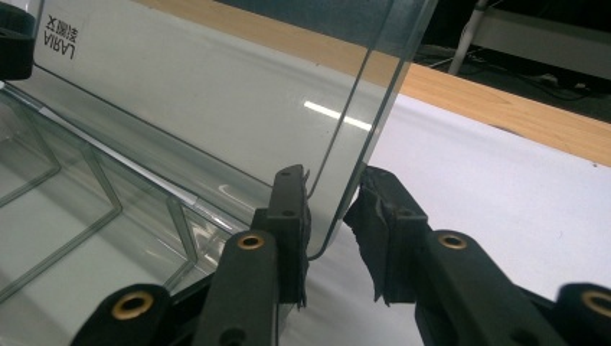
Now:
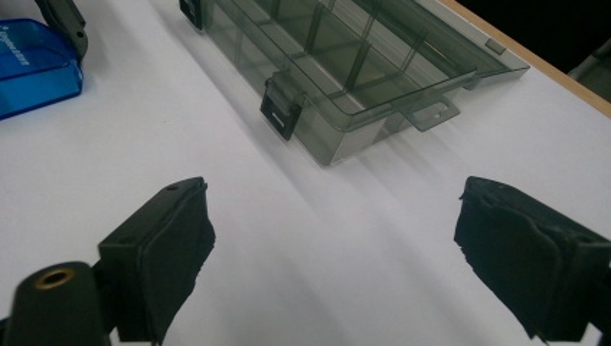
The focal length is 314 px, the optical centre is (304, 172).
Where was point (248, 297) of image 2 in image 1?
out of view
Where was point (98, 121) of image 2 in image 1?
out of view
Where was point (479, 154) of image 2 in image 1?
out of view
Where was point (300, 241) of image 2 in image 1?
out of view
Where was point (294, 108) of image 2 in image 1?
out of view
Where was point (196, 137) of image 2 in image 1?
out of view
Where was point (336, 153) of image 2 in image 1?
out of view
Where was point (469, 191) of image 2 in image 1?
on the gripper
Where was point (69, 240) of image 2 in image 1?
out of view
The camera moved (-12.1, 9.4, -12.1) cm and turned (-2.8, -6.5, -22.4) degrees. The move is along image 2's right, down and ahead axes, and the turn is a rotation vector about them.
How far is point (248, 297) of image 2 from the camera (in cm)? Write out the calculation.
Same point in image 1: out of view, so can't triangulate
Estimated depth ≈ 12.9 cm
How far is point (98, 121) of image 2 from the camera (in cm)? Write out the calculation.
Same point in image 1: out of view, so can't triangulate
Estimated depth ≈ 16.3 cm
